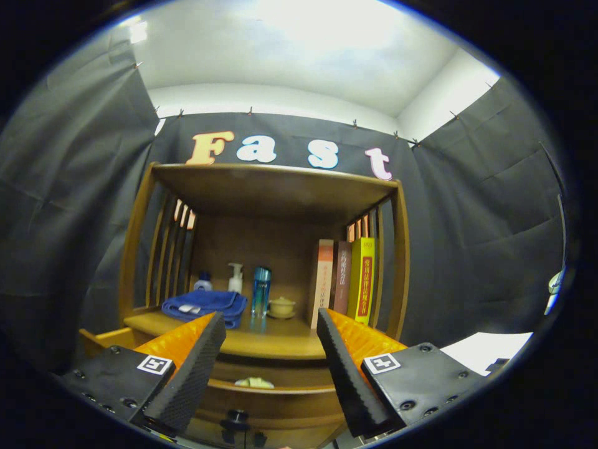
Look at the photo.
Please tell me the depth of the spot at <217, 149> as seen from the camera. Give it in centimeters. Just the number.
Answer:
114.5
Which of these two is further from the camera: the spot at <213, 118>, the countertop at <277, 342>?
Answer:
spot at <213, 118>
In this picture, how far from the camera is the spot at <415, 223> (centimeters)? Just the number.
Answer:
119.0
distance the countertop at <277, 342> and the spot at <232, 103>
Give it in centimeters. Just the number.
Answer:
227.5
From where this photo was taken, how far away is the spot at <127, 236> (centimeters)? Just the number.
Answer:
31.2
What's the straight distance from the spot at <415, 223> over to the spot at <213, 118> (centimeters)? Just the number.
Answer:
165.7
